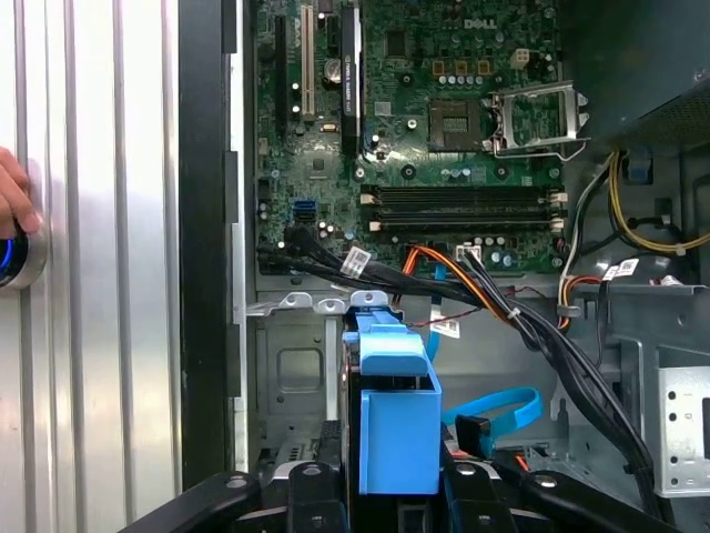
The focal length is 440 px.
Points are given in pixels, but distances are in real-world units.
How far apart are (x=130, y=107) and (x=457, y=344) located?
1.102 feet

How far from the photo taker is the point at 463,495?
3.93 inches

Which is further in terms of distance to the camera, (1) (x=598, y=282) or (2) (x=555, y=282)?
(2) (x=555, y=282)

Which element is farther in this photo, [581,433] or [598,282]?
[581,433]

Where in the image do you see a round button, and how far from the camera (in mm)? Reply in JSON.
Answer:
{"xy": [17, 255], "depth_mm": 333}

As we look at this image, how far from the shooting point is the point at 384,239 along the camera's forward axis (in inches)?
13.56

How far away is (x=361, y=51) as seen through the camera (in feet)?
0.927

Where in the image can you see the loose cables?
[499, 300]

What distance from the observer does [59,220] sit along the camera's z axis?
35.8cm

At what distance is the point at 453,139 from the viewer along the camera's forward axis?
1.145ft

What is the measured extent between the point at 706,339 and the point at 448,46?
0.273 meters

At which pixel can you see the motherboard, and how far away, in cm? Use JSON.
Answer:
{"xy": [422, 122], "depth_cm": 35.1}

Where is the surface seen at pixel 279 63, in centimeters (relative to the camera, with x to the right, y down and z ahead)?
(-5.8, -16.3, 34.5)

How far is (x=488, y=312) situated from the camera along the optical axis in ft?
1.206

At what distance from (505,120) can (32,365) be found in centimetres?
42.8

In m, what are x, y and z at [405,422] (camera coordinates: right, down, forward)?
(0.013, 0.038, 0.110)

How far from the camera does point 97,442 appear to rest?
0.354 metres

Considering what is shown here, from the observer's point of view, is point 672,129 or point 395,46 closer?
point 672,129

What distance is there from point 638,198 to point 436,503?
35.5 cm

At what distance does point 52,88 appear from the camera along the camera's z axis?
362 millimetres
